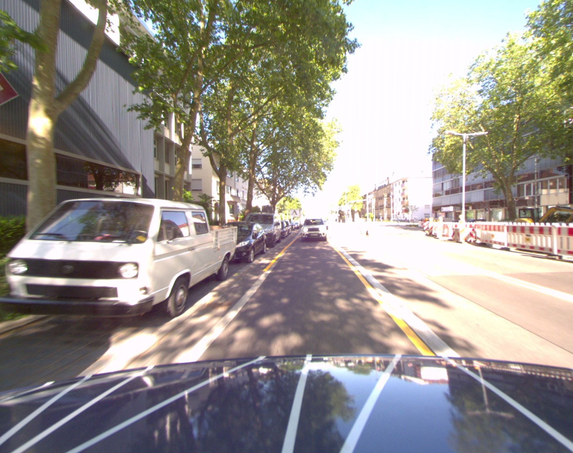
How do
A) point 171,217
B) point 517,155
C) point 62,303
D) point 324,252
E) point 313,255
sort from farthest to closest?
point 517,155 > point 324,252 > point 313,255 > point 171,217 > point 62,303

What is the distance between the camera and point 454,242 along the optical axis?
1414 cm

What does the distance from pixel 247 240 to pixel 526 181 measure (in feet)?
139

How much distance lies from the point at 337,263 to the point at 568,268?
21.6 feet

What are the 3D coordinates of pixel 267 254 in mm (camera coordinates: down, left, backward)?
(1322, 849, -12766)

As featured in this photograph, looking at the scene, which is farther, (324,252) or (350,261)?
(324,252)

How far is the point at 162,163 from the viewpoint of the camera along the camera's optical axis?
25.2m

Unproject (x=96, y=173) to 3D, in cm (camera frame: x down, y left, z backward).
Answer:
(-306, 1076, -1611)

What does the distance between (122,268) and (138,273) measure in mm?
179

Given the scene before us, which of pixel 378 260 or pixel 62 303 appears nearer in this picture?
pixel 62 303

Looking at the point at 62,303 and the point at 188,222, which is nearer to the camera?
the point at 62,303

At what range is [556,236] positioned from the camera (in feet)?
25.0

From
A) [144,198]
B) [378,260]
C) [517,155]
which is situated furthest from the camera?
[517,155]

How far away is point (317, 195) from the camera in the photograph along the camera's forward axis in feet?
133

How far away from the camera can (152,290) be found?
374cm

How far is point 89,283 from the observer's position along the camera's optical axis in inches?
132

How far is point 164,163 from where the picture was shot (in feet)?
82.9

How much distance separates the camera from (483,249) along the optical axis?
35.9 feet

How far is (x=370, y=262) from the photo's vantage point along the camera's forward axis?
30.8 ft

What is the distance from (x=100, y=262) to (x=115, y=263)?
18 centimetres

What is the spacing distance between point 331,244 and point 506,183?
24668 mm

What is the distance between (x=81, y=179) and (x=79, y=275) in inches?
581

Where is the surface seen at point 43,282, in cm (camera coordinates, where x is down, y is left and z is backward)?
(64, 279, -334)
